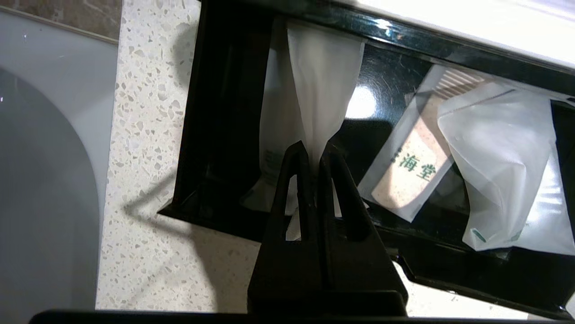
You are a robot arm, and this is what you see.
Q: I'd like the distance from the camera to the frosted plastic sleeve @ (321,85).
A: Approximately 11.6cm.
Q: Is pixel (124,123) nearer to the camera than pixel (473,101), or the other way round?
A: Pixel (473,101).
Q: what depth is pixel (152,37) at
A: Approximately 17.1cm.
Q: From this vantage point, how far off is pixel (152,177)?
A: Approximately 19.8cm.
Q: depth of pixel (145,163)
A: Approximately 19.6cm.
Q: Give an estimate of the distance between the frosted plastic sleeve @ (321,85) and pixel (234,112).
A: Approximately 7.4cm.
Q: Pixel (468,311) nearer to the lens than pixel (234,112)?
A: No.
